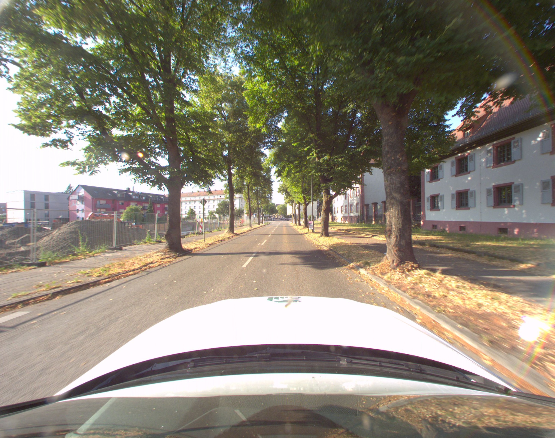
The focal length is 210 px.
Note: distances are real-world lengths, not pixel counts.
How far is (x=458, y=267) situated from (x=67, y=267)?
12.4 meters

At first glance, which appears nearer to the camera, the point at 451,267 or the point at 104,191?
the point at 451,267

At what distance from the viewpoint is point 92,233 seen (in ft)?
64.1

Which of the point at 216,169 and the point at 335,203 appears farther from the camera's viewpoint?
the point at 335,203

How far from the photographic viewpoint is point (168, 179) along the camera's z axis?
9.48 m

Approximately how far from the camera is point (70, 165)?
10363 millimetres

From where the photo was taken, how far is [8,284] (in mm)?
5292

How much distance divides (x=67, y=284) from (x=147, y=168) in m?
5.76

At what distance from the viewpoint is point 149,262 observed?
771 centimetres

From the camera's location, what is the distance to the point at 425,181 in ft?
72.9

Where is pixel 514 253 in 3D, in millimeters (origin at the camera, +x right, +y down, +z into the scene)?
(6893, 1048, 6133)

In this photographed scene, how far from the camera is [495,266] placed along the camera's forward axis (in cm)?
571

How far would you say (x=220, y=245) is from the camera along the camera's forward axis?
13.9 metres

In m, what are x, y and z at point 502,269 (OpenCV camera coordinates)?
(5.66, 1.32, 5.32)

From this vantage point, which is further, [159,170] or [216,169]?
[216,169]

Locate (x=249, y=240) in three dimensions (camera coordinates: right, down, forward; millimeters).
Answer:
(-2501, 1762, 16515)

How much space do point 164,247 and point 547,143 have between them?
75.3 feet

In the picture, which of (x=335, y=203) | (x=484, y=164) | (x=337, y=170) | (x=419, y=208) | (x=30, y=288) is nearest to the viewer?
(x=30, y=288)

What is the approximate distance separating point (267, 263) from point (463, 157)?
20.1 meters

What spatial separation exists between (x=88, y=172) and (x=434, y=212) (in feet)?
91.5

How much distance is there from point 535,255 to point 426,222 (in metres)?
18.1

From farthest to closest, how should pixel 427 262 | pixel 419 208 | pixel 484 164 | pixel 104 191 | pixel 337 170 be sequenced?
pixel 104 191
pixel 419 208
pixel 484 164
pixel 337 170
pixel 427 262

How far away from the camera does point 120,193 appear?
75.8 m
